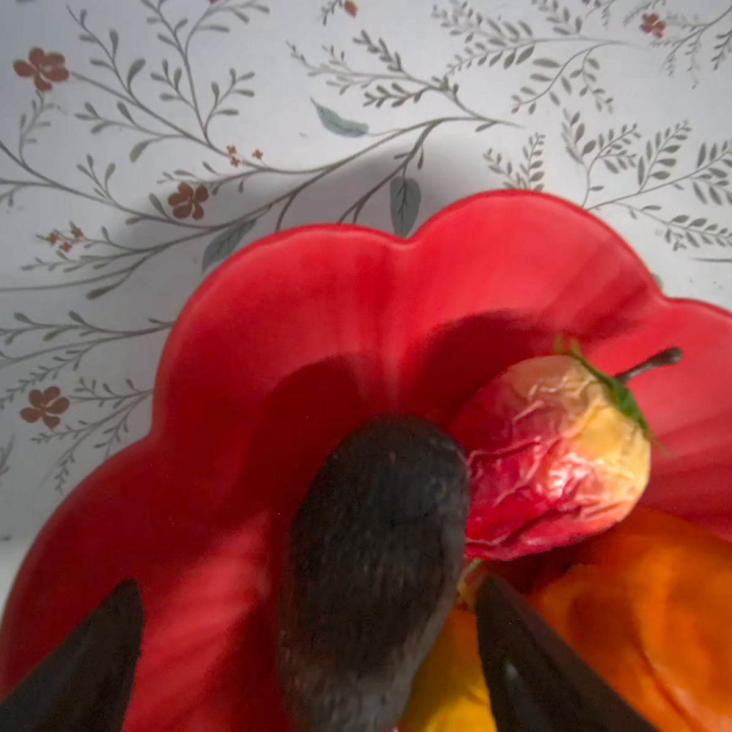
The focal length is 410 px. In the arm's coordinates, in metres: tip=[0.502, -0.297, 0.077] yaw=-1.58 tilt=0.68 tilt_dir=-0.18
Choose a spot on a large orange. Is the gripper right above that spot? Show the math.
Large orange: at (696, 631)
Going straight down, the gripper lands at: (296, 582)
Error right in the image ≈ 0.097 m
Error up in the image ≈ -0.009 m
Image right, in the arm's axes = (cos(yaw), sin(yaw)) = (cos(-1.58), sin(-1.58)) = (-0.009, -1.000)
Image up, in the arm's axes = (-sin(yaw), cos(yaw)) = (1.000, -0.009)
Move = error right × image right + error up × image up = 0.097 × (-0.009, -1.000) + (-0.009) × (1.000, -0.009) = (-0.010, -0.097) m
New position = tip + move = (0.502, -0.297) + (-0.010, -0.097) = (0.492, -0.394) m
Length of the move = √((-0.010)² + (-0.097)²) = 0.098 m
Lined up (within 0.02 m)? 0.098 ≥ 0.02, so no
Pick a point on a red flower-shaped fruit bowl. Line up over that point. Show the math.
Red flower-shaped fruit bowl: at (346, 324)
Going straight down, the gripper lands at: (296, 582)
Error right in the image ≈ 0.016 m
Error up in the image ≈ 0.070 m
Image right, in the arm's axes = (cos(yaw), sin(yaw)) = (cos(-1.58), sin(-1.58)) = (-0.009, -1.000)
Image up, in the arm's axes = (-sin(yaw), cos(yaw)) = (1.000, -0.009)
Move = error right × image right + error up × image up = 0.016 × (-0.009, -1.000) + 0.070 × (1.000, -0.009) = (0.070, -0.017) m
New position = tip + move = (0.502, -0.297) + (0.070, -0.017) = (0.572, -0.314) m
Length of the move = √(0.070² + (-0.017)²) = 0.072 m
Lined up before the move (within 0.02 m)? 0.072 ≥ 0.02, so no
